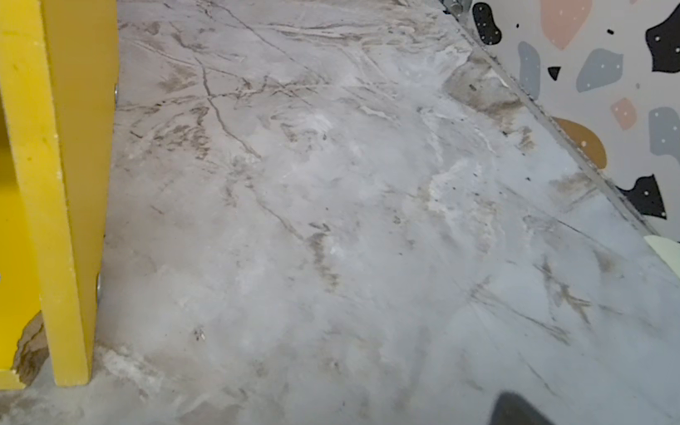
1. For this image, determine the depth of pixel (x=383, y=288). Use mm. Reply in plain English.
The range from the camera to pixel (x=383, y=288) is 263 millimeters.
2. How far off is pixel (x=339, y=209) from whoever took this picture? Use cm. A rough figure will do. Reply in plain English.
The estimated depth of pixel (x=339, y=209) from the camera is 29 centimeters.
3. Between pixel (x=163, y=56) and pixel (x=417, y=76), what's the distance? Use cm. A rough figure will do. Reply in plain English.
The distance of pixel (x=163, y=56) from pixel (x=417, y=76) is about 17 centimeters.
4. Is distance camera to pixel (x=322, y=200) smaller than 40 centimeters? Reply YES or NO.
YES
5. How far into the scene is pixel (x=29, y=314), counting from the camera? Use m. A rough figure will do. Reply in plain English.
Looking through the camera, pixel (x=29, y=314) is about 0.20 meters away.
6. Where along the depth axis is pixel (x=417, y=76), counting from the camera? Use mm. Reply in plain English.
The estimated depth of pixel (x=417, y=76) from the camera is 386 millimeters.
